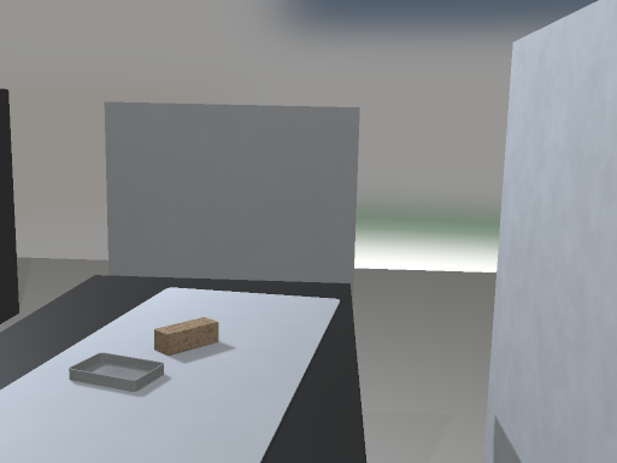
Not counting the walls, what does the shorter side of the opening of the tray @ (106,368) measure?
5.8 centimetres
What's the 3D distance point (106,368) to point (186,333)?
11.1 centimetres
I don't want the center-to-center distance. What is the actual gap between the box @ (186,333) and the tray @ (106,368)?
5.1 centimetres
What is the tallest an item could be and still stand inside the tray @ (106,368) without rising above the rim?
1.2 centimetres
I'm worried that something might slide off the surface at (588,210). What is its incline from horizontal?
90 degrees
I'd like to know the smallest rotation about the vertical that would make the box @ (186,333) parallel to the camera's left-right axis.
46 degrees
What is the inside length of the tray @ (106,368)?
9.0 centimetres
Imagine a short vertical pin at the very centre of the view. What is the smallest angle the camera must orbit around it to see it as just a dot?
81 degrees
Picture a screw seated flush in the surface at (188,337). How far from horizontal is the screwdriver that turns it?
1 degree
